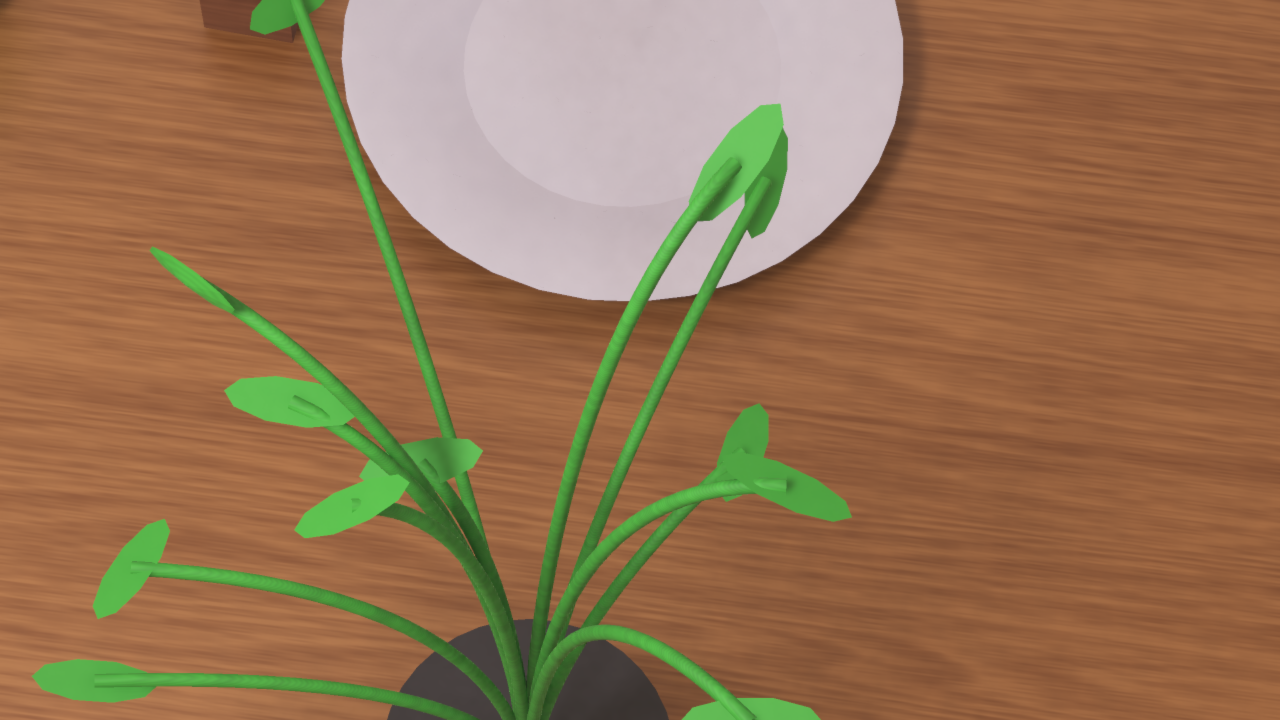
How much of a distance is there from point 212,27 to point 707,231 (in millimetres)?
201

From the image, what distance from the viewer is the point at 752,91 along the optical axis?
121.0cm

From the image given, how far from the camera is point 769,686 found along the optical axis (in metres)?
1.12

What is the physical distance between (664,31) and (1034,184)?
147mm

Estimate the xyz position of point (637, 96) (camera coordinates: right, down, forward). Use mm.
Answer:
(-1, -96, 1207)

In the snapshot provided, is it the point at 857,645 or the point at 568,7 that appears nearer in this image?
the point at 857,645

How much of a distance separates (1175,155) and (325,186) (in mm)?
310

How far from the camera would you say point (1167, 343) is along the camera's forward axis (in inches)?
46.32

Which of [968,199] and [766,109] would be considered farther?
[968,199]

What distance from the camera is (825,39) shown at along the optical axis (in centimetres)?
121.3

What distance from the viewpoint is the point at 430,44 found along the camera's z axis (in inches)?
47.57

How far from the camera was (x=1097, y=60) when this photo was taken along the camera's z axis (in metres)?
1.22

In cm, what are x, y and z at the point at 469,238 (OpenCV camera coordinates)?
(-6.0, -4.3, 116.8)

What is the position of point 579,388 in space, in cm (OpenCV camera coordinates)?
(-2.1, 1.0, 116.2)

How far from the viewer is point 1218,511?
115.0 centimetres

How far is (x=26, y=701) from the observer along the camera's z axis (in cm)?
110.8

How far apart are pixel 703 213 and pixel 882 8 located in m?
0.45

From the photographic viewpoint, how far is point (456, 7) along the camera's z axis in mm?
1218

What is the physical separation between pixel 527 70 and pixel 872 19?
0.13 metres

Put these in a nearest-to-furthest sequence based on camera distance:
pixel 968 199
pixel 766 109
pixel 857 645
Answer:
pixel 766 109 < pixel 857 645 < pixel 968 199

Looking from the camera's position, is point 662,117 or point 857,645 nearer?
point 857,645

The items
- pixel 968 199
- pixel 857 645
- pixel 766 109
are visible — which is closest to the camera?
pixel 766 109

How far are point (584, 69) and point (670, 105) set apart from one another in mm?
35
